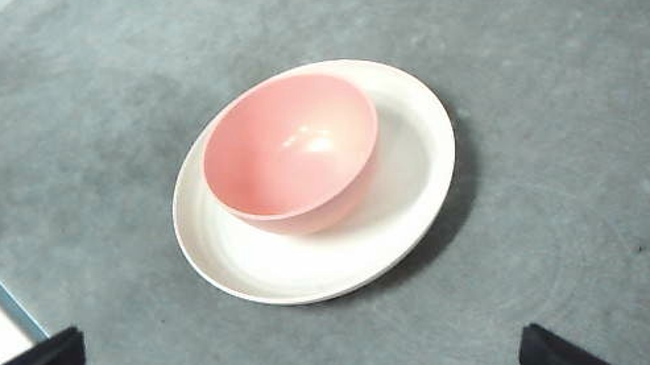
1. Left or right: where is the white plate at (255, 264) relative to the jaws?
Left.
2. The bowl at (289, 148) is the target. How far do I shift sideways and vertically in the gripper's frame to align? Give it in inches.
0.4 inches to the left and 1.9 inches down.
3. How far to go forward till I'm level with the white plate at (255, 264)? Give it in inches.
About 10.0 inches.
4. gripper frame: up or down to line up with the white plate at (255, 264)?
Down.
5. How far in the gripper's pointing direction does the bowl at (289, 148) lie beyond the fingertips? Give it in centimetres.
About 31.6 centimetres.
